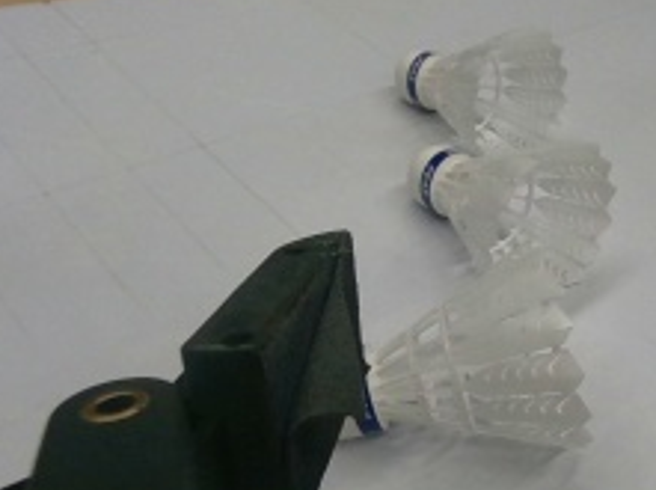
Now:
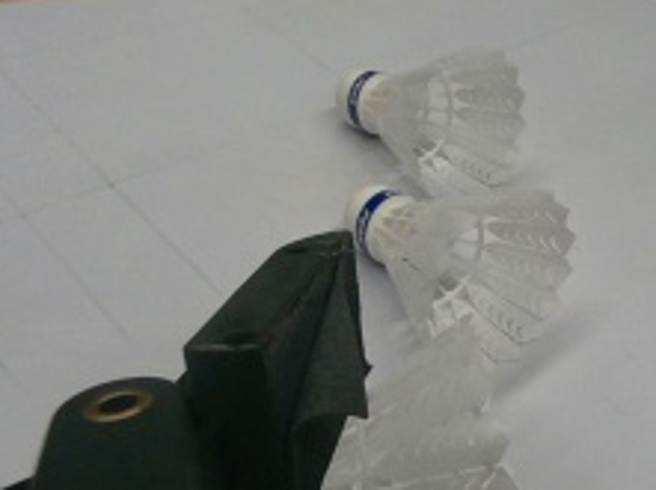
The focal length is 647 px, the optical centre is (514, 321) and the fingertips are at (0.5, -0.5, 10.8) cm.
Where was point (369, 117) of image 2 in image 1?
[427, 92]
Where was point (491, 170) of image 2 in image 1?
[535, 141]
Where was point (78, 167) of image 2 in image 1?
[173, 131]
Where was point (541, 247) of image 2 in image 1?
[585, 201]
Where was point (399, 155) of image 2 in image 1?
[454, 127]
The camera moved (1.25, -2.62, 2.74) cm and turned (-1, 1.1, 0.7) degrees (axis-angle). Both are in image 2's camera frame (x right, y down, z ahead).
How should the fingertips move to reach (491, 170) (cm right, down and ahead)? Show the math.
Match in image 1: (535, 141)
Lens distortion: small
Without the rotation = (535, 141) rotated by (1, -1.1, -0.7) degrees = (520, 129)
Shift in y = 129 - 170 = -41 px
Pixels from centre = 129 - 321 = -192 px
Depth = (focal length · move down - pixels from centre · move ahead) / shift = (647 · (-2.62) - (-192) · 2.74) / (-41) = (-1695.14 - (-526.08)) / (-41) = -1169.06 / (-41) = 28.5 cm
Right of the camera = (x - centre x) · depth / focal length = (491 - 514) · 28.5 / 647 = -1.0 cm
Down from the camera = (y - centre y) · depth / focal length = (170 - 321) · 28.5 / 647 = -6.7 cm
Offset = (right, down, depth) - fingertips = (-1.0, -6.7, 28.5) - (0.5, -0.5, 10.8) = (-1.5, -6.2, 17.7) cm
Between the fingers? no
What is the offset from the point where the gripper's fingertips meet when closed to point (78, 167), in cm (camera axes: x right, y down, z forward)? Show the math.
Match in image 1: (173, 131)
Lens distortion: small
Without the rotation = (173, 131) rotated by (1, -1.1, -0.7) degrees = (153, 121)
Shift in x = 153 - 78 = 75 px
Pixels from centre = 153 - 514 = -361 px
Depth = (focal length · move right - pixels from centre · move ahead) / shift = (647 · 1.25 - (-361) · 2.74) / 75 = (808.75 - (-989.14)) / 75 = 1797.89 / 75 = 24.0 cm
Right of the camera ≈ -16.4 cm
Down from the camera ≈ -5.8 cm
Offset = (right, down, depth) - fingertips = (-16.4, -5.8, 24.0) - (0.5, -0.5, 10.8) = (-16.9, -5.3, 13.2) cm
Between the fingers? no
